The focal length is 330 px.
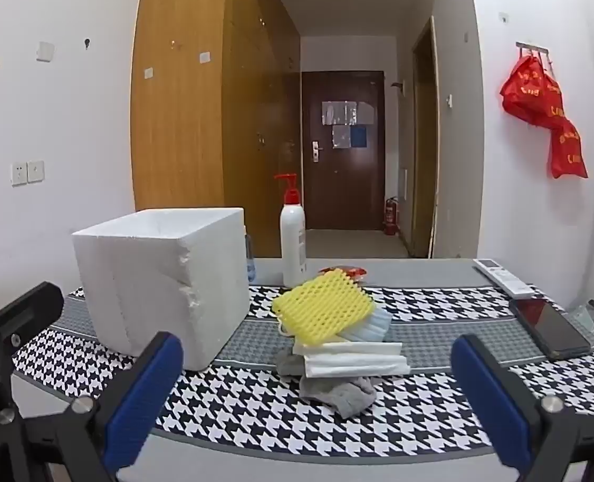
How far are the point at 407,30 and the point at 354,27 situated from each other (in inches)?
31.84

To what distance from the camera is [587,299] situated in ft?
4.208

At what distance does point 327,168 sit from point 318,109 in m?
0.755

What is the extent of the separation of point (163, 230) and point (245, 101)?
1579mm

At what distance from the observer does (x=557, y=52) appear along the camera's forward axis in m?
1.004

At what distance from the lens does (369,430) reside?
245mm

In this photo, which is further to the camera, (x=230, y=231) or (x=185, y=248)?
(x=230, y=231)

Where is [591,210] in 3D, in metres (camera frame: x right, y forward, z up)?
(1.548, 1.171, 0.163)

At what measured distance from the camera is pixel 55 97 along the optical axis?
1011 mm

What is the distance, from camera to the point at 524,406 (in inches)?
2.32

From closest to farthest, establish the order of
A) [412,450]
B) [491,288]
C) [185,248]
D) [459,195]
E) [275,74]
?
[412,450] < [185,248] < [491,288] < [459,195] < [275,74]

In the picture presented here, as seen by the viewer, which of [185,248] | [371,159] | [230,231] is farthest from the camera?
[371,159]

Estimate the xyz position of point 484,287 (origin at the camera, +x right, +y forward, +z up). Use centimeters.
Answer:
(33.9, 51.5, -8.5)

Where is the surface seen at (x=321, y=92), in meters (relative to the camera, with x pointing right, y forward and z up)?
(0.278, 3.695, 1.837)

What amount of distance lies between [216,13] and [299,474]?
1.841 m

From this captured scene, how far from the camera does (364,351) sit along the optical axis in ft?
1.028

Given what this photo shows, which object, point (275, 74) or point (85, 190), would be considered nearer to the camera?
point (85, 190)

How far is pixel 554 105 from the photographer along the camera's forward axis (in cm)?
99.9

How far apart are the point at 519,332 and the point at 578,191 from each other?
1429mm

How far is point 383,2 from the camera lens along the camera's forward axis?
2423 millimetres

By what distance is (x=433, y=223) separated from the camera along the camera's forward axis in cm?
218.1

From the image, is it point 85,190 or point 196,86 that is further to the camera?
point 196,86

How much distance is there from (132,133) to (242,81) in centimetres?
71.0
